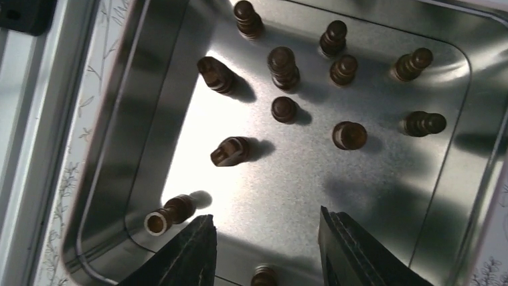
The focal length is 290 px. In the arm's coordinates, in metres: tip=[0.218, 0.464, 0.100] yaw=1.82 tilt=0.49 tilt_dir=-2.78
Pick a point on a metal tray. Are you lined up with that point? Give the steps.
Metal tray: pixel (498, 131)
Spot straight below the gripper: (283, 187)
Error right in the image ≈ 0.101 m
Error up in the image ≈ 0.032 m
Image right, in the arm's axes = (cos(yaw), sin(yaw)) = (cos(1.82), sin(1.82)) = (-0.247, 0.969)
Image up, in the arm's axes = (-sin(yaw), cos(yaw)) = (-0.969, -0.247)
Move = error right · image right + error up · image up = 0.101 · (-0.247, 0.969) + 0.032 · (-0.969, -0.247) = (-0.056, 0.090) m
New position = tip + move = (0.218, 0.464) + (-0.056, 0.090) = (0.162, 0.554) m
Distance to move = √((-0.056)² + 0.090²) = 0.106 m
Lined up (within 0.02 m)? 0.106 ≥ 0.02, so no
